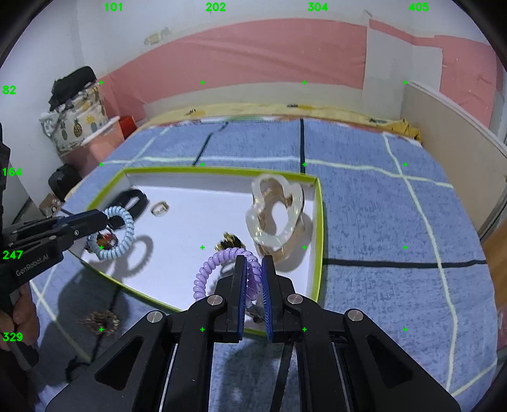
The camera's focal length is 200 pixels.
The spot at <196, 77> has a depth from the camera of 112 cm.
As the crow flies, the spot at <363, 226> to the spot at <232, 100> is 134 cm.
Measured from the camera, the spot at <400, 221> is 18 cm away.
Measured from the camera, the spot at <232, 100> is 122 cm away.
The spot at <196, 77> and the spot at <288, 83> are 66 cm apart.
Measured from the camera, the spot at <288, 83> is 105 cm away.
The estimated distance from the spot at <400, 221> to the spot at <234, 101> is 135 cm.
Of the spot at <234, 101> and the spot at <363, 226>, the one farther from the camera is the spot at <234, 101>.
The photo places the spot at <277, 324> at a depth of 7 cm.
